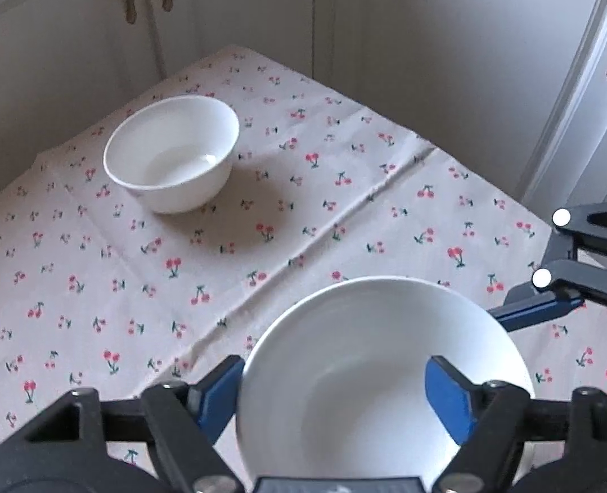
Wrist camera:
**From this vantage point, how far off is the spot at [162, 357], in cm? A rough figure will do.**
26

**From this vantage point, how far off is the spot at [547, 81], in cm? A rough figure will do.**
56

**From this vantage point, how far off is the spot at [161, 124], in cm? A rough figure will do.**
34

